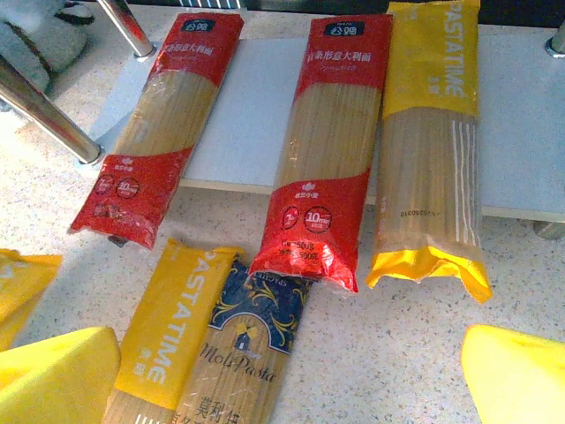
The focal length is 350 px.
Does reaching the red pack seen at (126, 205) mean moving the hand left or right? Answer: Left.
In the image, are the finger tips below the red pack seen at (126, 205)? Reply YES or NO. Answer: YES.
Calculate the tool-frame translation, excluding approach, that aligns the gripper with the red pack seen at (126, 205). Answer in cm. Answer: Left 14 centimeters, down 5 centimeters.
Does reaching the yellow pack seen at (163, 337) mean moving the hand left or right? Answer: Left.
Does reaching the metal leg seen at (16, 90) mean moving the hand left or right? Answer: Left.
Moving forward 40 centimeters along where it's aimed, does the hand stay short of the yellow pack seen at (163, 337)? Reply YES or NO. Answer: NO.
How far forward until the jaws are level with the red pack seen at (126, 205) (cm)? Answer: 20 centimeters.
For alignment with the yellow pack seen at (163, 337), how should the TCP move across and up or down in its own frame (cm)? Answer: Left 11 centimeters, down 16 centimeters.
